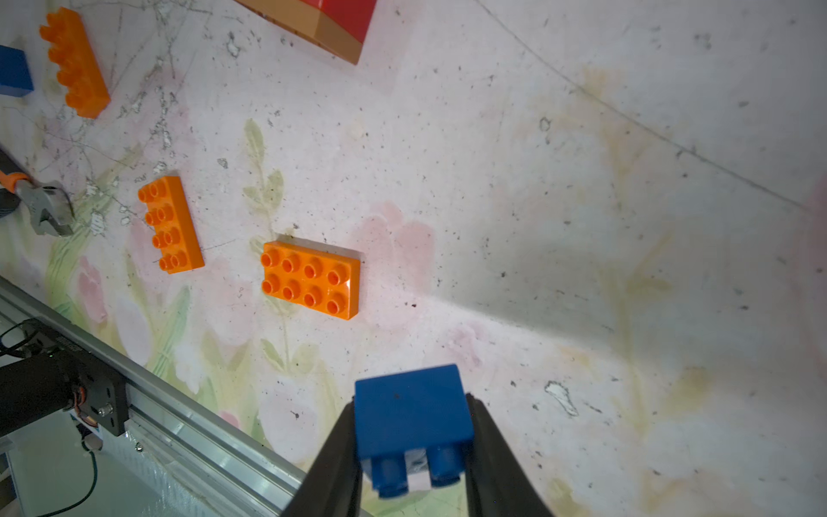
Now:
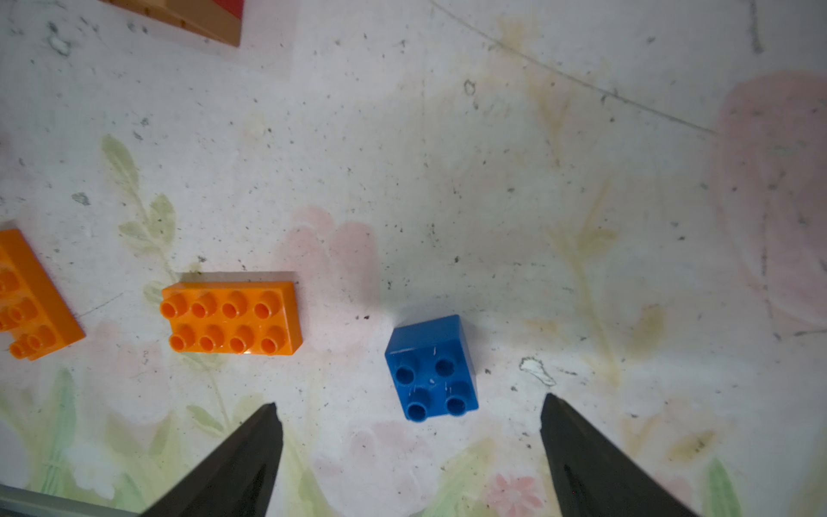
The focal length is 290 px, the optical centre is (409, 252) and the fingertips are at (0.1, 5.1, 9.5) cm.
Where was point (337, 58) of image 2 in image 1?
[432, 84]
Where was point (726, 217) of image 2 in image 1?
[803, 297]
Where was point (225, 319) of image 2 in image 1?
[304, 278]
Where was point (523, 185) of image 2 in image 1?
[580, 220]
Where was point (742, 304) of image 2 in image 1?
[808, 392]
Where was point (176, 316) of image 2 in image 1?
[270, 266]
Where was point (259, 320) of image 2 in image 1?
[329, 285]
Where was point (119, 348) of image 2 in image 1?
[224, 280]
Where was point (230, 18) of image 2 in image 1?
[354, 42]
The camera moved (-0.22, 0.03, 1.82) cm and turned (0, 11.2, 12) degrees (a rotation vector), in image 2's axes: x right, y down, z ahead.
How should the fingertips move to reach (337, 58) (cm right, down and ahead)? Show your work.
Same point in image 1: (432, 84)
Lens distortion: small
With the camera's turn undone = (432, 84) rotated by (0, -11.2, -12) degrees = (339, 86)
Shift in y = 86 - 58 = 28 px
Pixels from centre = 86 - 252 = -166 px
Depth = (focal length * move down - pixels from centre * move ahead) / shift = (290 * 0.03 - (-166) * 1.82) / 28 = (8.7 - (-302.12)) / 28 = 310.82 / 28 = 11.1 cm
Right of the camera ≈ -2.8 cm
Down from the camera ≈ -6.9 cm
Offset = (right, down, depth) - fingertips = (-2.8, -6.9, 11.1) - (0.1, 5.1, 9.5) = (-2.9, -12.0, 1.6) cm
Between the fingers? no
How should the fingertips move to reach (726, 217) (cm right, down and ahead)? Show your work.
Same point in image 1: (803, 297)
Lens distortion: small
With the camera's turn undone = (803, 297) rotated by (0, -11.2, -12) degrees = (675, 227)
Shift in x = 675 - 726 = -51 px
Pixels from centre = 675 - 409 = 266 px
Depth = (focal length * move right - pixels from centre * move ahead) / shift = (290 * (-0.22) - 266 * 1.82) / (-51) = (-63.8 - 484.12) / (-51) = -547.92 / (-51) = 10.7 cm
Right of the camera = (x - centre x) * depth / focal length = (726 - 409) * 10.7 / 290 = 11.7 cm
Down from the camera = (y - centre y) * depth / focal length = (217 - 252) * 10.7 / 290 = -1.3 cm
Offset = (right, down, depth) - fingertips = (11.7, -1.3, 10.7) - (0.1, 5.1, 9.5) = (11.6, -6.4, 1.2) cm
Between the fingers? no
